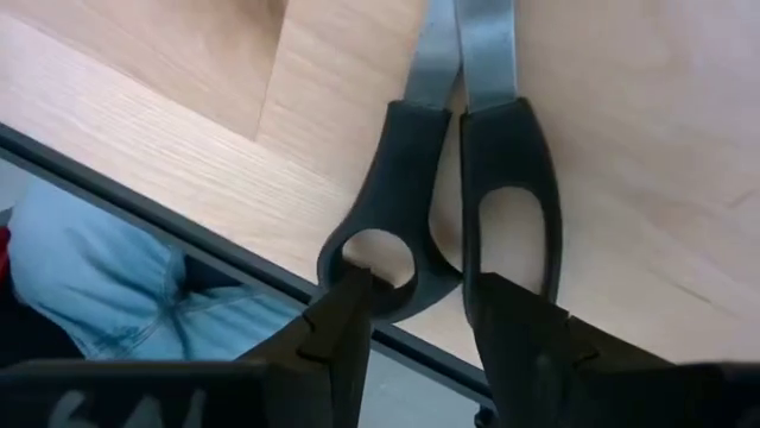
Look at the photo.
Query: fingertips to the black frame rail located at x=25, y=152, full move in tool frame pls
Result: 156 millimeters left, 25 millimeters up, 59 millimeters forward.
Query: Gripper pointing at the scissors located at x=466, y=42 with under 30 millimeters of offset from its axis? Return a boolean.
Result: False
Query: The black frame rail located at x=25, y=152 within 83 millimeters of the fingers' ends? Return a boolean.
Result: False
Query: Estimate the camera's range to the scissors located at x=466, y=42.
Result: 88 millimeters.
